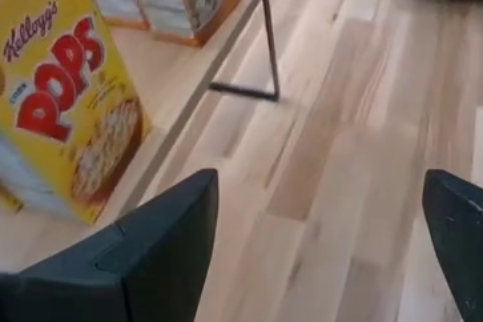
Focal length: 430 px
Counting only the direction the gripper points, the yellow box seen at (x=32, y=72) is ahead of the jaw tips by 7.3 cm.
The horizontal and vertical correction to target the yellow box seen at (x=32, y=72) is 11.4 cm to the left and 1.2 cm up.
